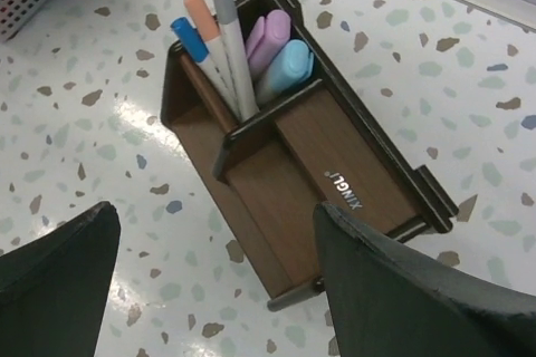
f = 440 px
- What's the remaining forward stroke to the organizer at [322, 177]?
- ~8cm
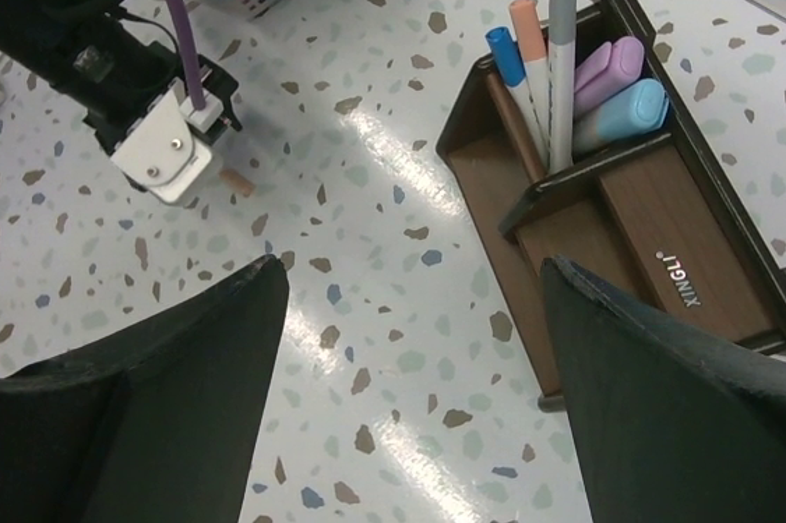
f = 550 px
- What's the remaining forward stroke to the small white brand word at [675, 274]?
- ~5cm
